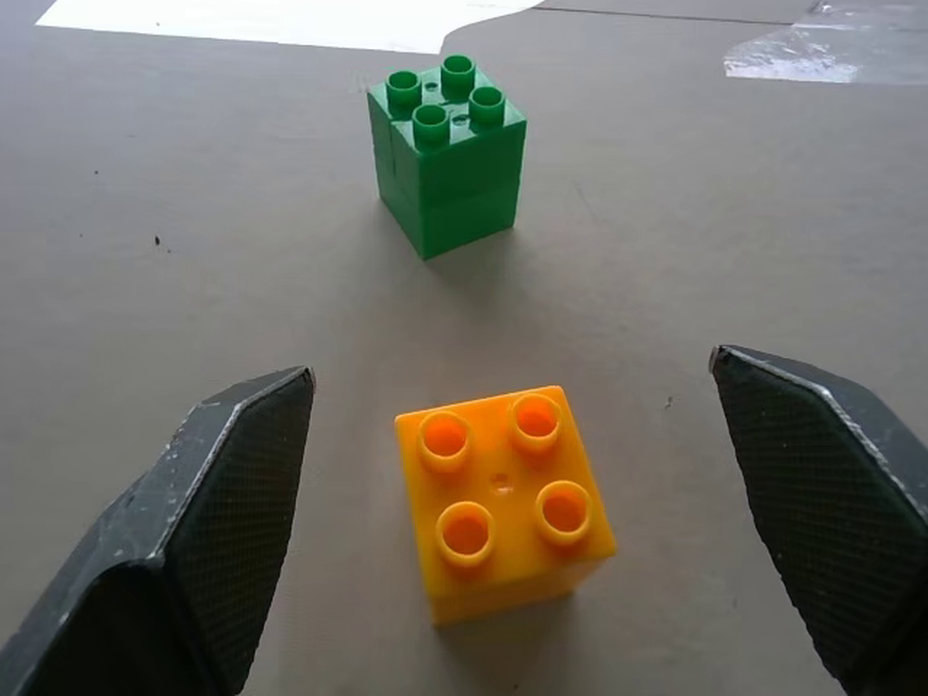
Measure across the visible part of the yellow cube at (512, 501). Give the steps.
Physical size ≈ 2.8 cm
Endpoints: (412, 521), (596, 485)
Size in pixels = √((596 - 412)² + (521 - 485)²) = 187 px
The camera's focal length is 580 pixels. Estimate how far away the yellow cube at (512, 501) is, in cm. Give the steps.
Depth = focal length × physical size / size in pixels = 580 × 2.8 / 187 = 8.7 cm
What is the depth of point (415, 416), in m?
0.095
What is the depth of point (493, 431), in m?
0.094
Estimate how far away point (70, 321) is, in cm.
13.7
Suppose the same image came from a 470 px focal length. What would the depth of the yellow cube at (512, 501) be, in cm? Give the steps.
Depth = focal length × physical size / size in pixels = 470 × 2.8 / 187 = 7.0 cm
